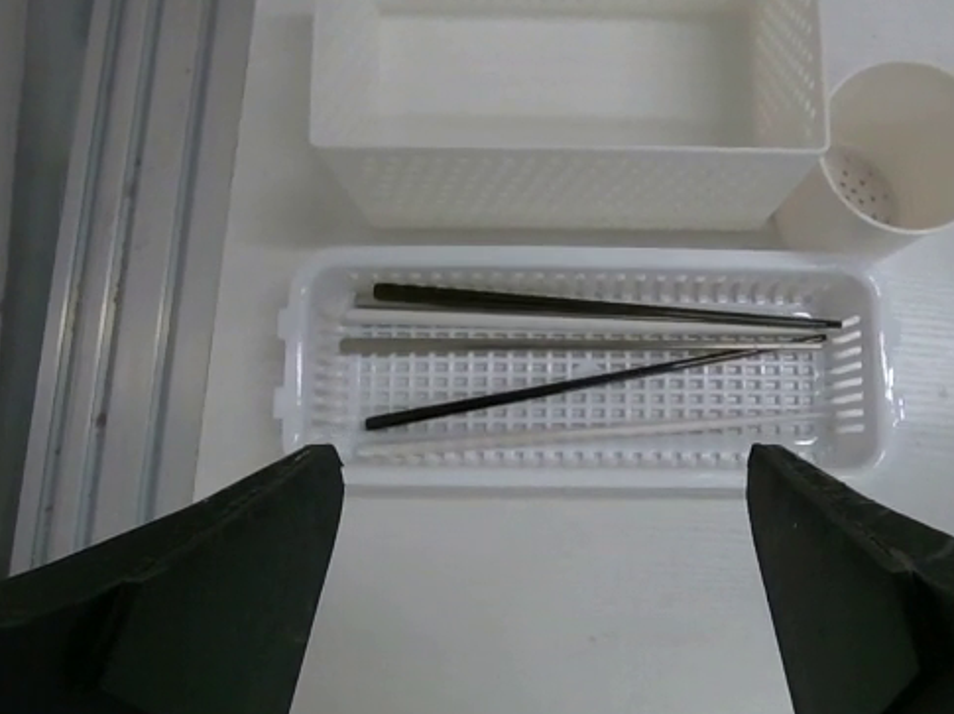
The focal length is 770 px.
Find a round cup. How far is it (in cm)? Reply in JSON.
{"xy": [905, 170], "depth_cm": 37.5}
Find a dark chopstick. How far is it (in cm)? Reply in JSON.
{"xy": [416, 296], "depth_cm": 37.0}
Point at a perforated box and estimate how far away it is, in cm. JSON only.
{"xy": [537, 59], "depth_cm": 39.6}
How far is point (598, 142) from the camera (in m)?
0.39
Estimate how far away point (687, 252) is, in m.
0.35
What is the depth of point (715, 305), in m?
0.38
